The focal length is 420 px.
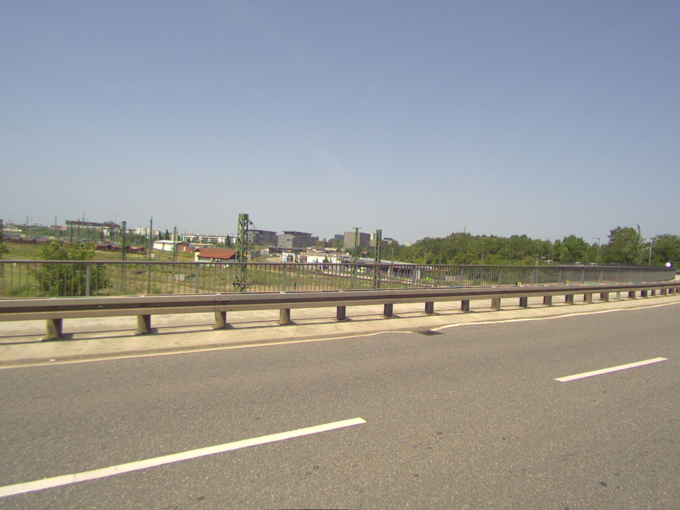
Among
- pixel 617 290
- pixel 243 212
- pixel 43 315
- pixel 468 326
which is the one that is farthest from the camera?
pixel 243 212

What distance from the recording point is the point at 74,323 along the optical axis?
7.07 metres

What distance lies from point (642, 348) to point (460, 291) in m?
4.00

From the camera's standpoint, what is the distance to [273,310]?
920 centimetres

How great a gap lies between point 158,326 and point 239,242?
14.3m

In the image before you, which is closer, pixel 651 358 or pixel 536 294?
pixel 651 358

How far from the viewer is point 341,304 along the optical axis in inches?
358

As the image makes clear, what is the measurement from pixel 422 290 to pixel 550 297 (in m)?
6.58

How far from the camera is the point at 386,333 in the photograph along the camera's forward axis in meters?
8.06

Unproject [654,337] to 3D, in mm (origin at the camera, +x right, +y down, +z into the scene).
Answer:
(6093, 1537, 8472)

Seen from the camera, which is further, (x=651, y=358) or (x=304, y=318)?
(x=304, y=318)

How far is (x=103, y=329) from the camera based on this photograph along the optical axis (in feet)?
22.3

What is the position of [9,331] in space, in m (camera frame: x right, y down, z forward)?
(-5.27, 1.17, 6.37)

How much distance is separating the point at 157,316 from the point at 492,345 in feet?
20.5

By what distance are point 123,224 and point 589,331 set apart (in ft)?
209

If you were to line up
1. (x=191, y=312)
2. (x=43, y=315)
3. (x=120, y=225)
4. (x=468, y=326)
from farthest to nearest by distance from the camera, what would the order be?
(x=120, y=225)
(x=468, y=326)
(x=191, y=312)
(x=43, y=315)

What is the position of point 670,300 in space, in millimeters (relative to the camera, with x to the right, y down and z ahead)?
(12376, 1642, 16427)

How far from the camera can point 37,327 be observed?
6.72 m

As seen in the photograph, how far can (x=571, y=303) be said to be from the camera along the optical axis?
13546mm

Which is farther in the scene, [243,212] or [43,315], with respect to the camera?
[243,212]

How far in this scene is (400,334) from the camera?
8.13 m

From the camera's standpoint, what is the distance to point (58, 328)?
6434 mm

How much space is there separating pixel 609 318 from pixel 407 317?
565cm
